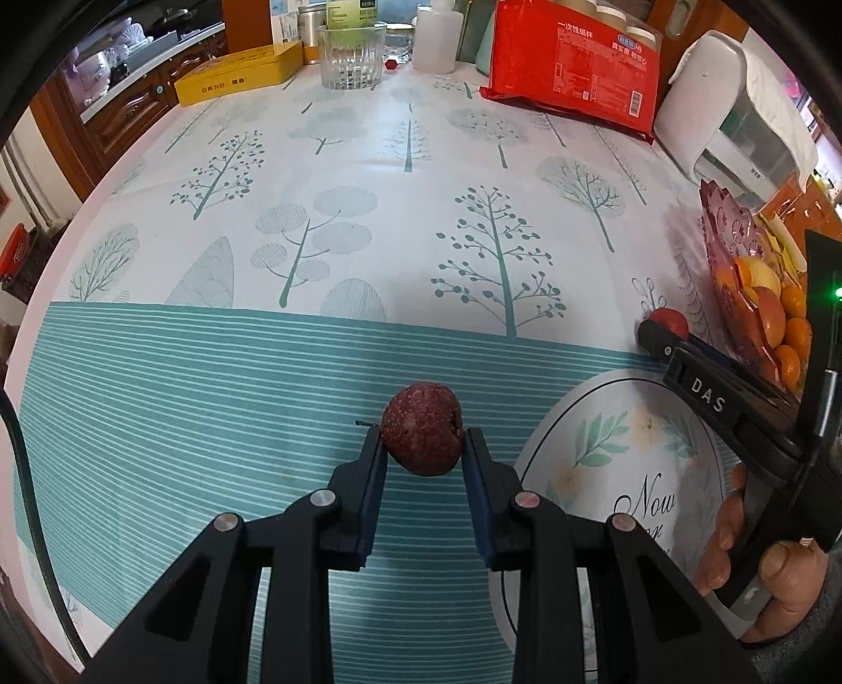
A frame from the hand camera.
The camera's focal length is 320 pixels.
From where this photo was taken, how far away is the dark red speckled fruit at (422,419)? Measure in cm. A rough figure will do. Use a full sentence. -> The distance from the camera to the dark red speckled fruit at (422,419) is 10cm.
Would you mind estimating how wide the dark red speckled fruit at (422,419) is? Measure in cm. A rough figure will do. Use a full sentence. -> The real width of the dark red speckled fruit at (422,419) is roughly 3cm.
